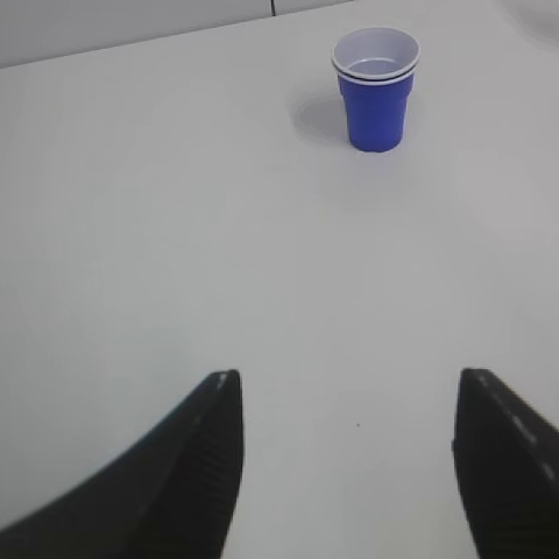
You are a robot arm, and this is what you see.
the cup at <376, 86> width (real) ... 0.06m
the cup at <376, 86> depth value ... 0.46m
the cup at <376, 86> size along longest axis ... 0.10m
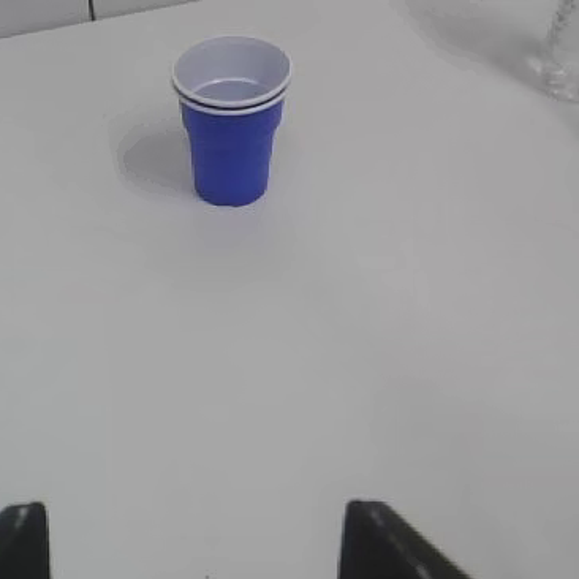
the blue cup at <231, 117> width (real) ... 0.06m
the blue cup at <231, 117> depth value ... 0.45m
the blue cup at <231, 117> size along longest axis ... 0.10m
